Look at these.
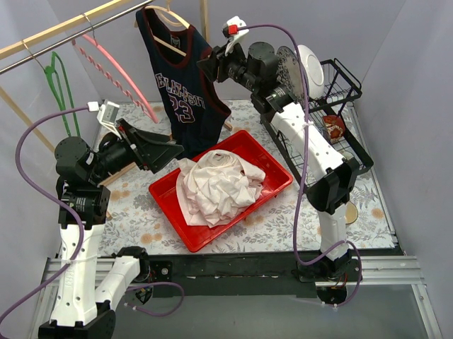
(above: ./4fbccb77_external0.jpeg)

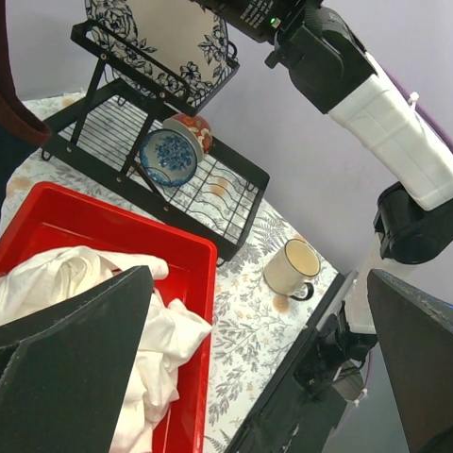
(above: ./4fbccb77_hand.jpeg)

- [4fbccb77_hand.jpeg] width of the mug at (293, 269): 10.3cm.
